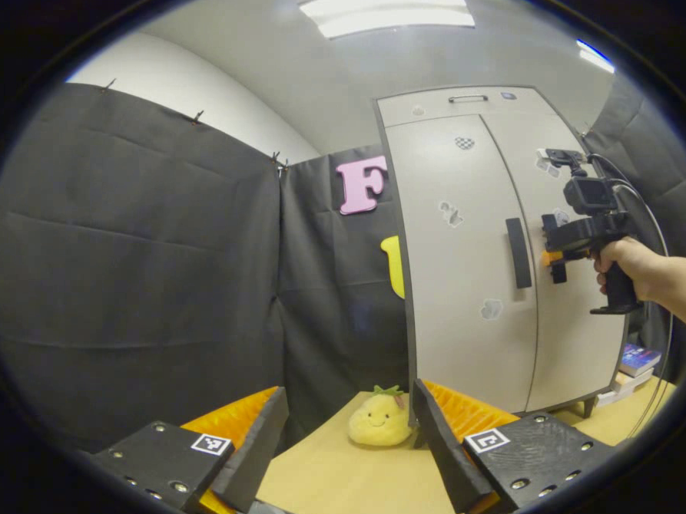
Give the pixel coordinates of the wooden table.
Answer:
(348, 485)

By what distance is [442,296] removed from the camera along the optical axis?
50.8 cm

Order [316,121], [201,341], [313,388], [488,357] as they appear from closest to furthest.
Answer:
1. [488,357]
2. [201,341]
3. [313,388]
4. [316,121]

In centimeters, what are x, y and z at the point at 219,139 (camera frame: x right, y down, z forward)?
(-66.8, -73.0, 106.9)

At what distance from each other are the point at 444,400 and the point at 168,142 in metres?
1.254

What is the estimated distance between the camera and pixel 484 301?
0.467 meters

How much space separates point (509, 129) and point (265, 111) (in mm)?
2684

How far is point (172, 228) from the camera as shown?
0.791 metres

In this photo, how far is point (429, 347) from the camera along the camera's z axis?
1.636 ft

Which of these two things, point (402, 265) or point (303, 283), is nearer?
point (402, 265)

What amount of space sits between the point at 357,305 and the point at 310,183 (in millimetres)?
893

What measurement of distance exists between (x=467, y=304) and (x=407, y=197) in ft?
1.049

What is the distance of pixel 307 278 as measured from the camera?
129.5 centimetres

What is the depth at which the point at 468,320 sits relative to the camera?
47.5 centimetres

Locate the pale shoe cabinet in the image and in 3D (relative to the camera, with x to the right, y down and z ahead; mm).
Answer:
(470, 308), at (280, 128, 478)

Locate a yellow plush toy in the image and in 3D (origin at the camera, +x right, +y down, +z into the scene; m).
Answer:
[382,420], at (0.109, 0.521, 0.540)

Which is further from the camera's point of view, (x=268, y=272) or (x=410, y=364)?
(x=268, y=272)

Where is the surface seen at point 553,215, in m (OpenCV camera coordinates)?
(0.443, -0.104, 0.371)

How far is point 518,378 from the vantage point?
393 mm

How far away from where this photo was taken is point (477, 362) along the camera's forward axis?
44.6 centimetres
